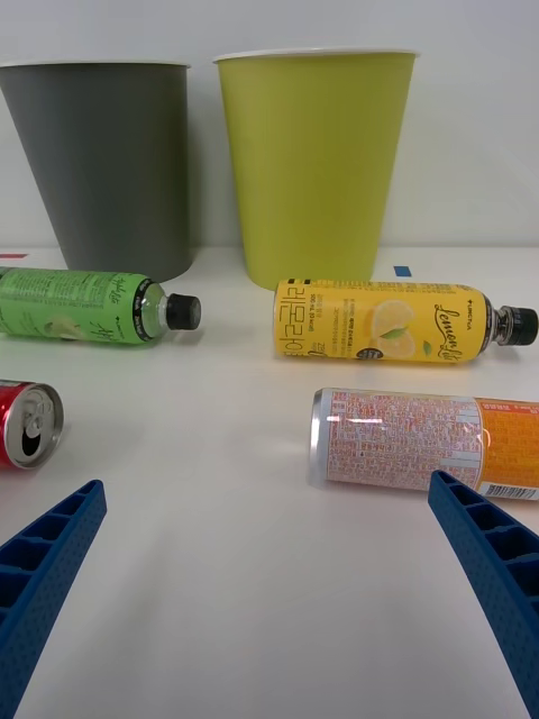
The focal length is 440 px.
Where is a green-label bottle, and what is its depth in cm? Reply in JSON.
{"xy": [83, 307], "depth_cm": 37.6}
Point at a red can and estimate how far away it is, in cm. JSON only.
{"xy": [24, 425], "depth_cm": 26.2}
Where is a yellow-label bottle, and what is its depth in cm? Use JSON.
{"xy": [387, 324], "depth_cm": 33.8}
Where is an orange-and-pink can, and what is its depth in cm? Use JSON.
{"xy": [416, 438], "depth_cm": 22.7}
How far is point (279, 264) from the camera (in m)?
0.491
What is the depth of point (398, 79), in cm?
39.7
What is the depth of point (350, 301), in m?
0.342
